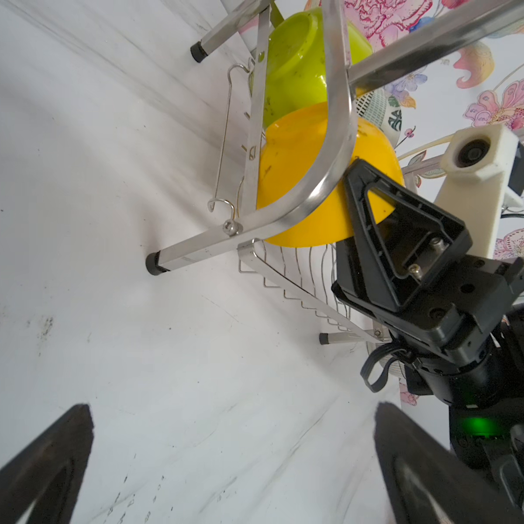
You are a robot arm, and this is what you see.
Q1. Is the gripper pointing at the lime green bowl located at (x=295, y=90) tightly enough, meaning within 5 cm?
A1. no

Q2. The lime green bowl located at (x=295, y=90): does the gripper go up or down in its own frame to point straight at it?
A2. up

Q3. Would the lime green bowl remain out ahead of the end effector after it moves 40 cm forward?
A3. no

